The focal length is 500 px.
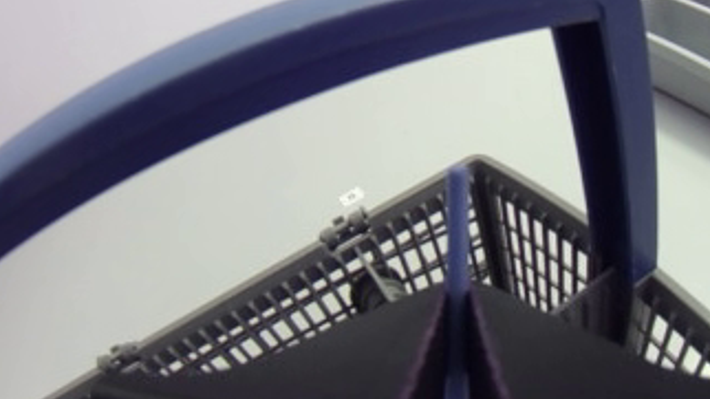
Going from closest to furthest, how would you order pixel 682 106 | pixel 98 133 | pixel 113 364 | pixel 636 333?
pixel 98 133
pixel 636 333
pixel 113 364
pixel 682 106

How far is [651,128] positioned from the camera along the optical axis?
91 mm

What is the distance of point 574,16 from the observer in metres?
0.071

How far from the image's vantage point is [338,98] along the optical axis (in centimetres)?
51.8

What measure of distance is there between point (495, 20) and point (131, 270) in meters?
0.423

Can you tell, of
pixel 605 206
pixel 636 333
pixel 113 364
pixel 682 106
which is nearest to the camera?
pixel 605 206

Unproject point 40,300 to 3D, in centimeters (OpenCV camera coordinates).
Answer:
(-32.7, 10.3, 43.3)

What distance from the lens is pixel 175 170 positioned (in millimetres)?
524

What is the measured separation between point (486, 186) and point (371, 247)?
0.049m

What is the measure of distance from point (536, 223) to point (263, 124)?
40.6 cm

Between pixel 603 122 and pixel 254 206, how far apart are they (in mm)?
359

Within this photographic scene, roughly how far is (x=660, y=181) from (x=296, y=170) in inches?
11.64

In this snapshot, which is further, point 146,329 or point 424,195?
point 146,329

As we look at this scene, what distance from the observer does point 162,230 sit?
444 mm

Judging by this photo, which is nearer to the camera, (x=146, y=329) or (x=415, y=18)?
(x=415, y=18)

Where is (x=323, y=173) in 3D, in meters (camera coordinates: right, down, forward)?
(-0.027, -0.022, 0.423)

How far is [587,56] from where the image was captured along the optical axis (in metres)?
0.080

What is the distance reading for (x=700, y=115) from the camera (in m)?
0.319

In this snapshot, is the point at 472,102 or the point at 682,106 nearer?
the point at 682,106

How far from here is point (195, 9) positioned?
532 millimetres

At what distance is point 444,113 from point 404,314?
1.199ft

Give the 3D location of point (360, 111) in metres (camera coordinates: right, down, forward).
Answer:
(0.004, -0.086, 0.484)

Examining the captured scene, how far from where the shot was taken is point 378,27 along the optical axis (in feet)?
0.198
